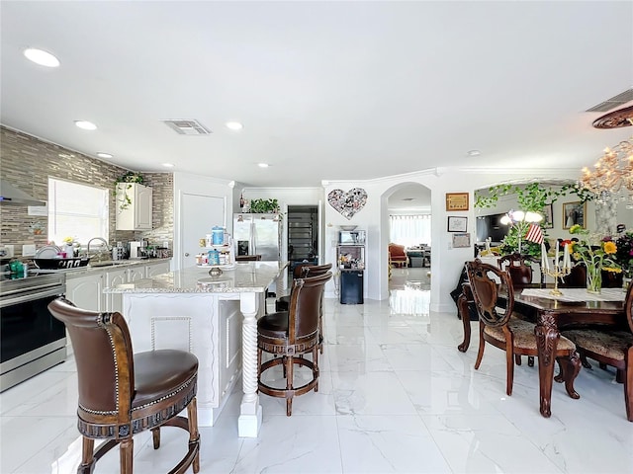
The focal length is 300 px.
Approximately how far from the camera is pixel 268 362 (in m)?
2.50

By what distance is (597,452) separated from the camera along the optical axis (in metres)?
1.74

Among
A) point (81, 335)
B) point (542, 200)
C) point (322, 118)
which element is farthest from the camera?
point (542, 200)

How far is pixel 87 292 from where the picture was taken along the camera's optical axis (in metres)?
3.33

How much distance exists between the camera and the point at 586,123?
2883mm

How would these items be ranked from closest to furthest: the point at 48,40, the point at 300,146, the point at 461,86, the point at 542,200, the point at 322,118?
the point at 48,40, the point at 461,86, the point at 322,118, the point at 300,146, the point at 542,200

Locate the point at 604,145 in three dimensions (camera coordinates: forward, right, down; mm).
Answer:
(3570, 3428, -1088)

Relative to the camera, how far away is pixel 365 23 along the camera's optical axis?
1.51 m

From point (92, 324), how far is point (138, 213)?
4.18m

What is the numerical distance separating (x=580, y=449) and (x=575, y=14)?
2.37 metres

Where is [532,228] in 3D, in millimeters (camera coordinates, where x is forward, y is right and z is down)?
(3705, 2667, -104)

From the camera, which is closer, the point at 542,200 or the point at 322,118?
the point at 322,118

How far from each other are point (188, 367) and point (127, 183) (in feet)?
13.7

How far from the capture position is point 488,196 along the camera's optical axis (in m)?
8.01

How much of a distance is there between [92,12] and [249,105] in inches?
45.3

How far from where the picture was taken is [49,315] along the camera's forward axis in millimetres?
2883

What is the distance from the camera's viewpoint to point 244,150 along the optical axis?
380 cm

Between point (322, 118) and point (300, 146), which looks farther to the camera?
point (300, 146)

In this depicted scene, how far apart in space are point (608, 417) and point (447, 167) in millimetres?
3599

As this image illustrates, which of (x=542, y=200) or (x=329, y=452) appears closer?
(x=329, y=452)

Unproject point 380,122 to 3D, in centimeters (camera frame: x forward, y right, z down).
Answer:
(285, 61, -108)

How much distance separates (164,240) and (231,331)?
359cm

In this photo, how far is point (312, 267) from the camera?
2676mm
